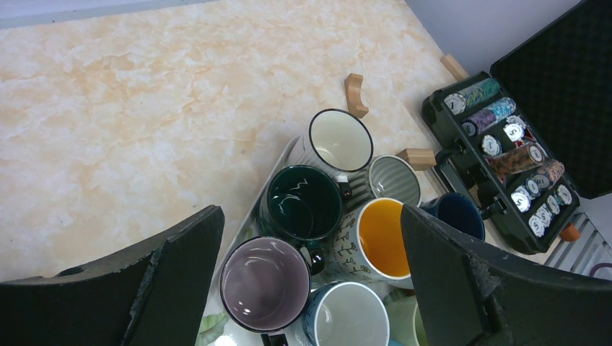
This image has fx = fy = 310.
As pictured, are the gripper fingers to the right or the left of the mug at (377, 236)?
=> left
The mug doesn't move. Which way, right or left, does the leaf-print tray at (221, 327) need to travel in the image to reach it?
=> right
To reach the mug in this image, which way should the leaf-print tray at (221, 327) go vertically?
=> up
